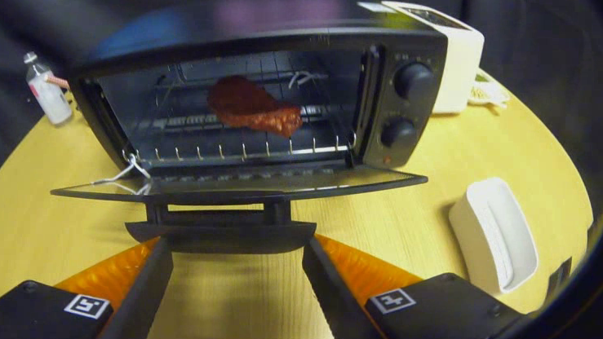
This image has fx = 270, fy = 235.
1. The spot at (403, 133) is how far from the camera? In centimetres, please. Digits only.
23.2
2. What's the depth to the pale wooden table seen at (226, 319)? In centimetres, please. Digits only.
19.3
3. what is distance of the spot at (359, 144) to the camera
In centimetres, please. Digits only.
26.2
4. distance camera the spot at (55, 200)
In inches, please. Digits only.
10.1
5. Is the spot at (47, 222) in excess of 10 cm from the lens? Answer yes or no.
Yes.
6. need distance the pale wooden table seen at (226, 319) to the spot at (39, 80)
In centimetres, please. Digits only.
53.3
